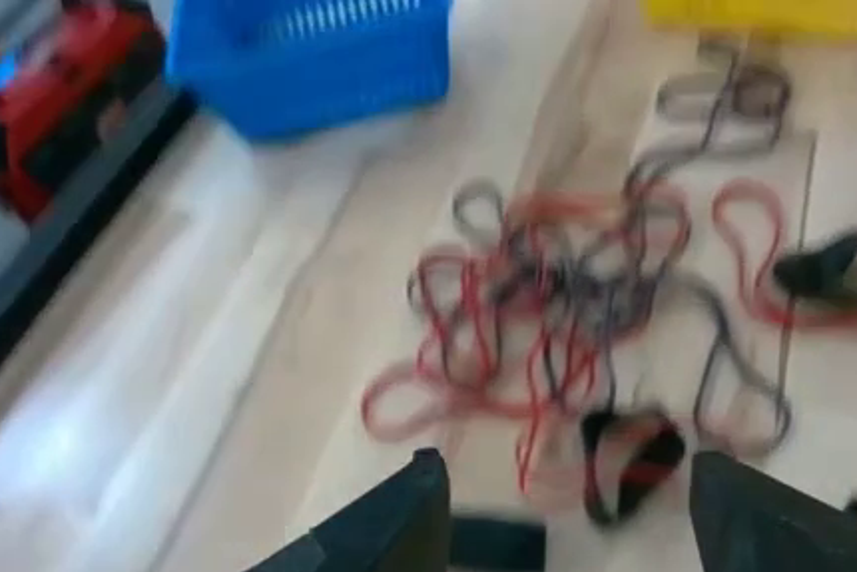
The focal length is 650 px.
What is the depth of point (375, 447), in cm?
26.8
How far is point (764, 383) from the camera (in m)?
0.259
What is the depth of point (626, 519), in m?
0.238
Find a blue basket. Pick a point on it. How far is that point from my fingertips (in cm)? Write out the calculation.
Where the fingertips would meet: pixel (573, 477), depth ≈ 11.0 cm
Blue basket: pixel (297, 66), depth ≈ 33.1 cm
Ahead = object depth - fingertip depth = 33.1 - 11.0 = 22.1 cm
Right of the fingertips ≈ -12.1 cm
Down from the fingertips ≈ -17.3 cm
Total distance = √(ahead² + right² + down²) = √(22.1² + (-12.1)² + (-17.3)²) = 30.6 cm
